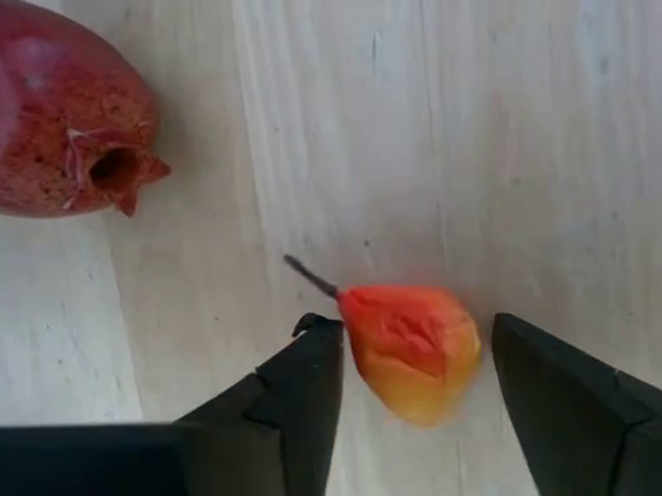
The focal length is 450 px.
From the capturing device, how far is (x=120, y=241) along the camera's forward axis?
132 mm

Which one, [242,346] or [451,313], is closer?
[451,313]

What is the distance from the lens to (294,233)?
116 millimetres

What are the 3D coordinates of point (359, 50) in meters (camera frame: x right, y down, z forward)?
(0.007, -0.046, 0.105)

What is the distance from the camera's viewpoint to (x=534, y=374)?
7.9cm

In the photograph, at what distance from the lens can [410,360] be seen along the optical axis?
0.092 m

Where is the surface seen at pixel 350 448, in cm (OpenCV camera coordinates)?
(0.6, 5.5, 12.2)

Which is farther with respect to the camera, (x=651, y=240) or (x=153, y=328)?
(x=153, y=328)

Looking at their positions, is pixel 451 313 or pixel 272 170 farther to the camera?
pixel 272 170

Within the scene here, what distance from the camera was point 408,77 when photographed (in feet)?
0.336

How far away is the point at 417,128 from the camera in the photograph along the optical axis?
104 mm

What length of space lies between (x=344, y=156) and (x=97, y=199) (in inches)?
2.15

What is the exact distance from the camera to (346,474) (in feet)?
0.404

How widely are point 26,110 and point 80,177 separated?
0.014 m

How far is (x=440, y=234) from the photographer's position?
0.106m

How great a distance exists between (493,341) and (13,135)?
0.352 feet

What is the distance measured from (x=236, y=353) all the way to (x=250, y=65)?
7.6cm

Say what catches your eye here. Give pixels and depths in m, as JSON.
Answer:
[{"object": "small orange-red fruit", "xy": [410, 354], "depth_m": 0.092}, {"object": "dark red ball", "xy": [32, 112], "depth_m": 0.089}]
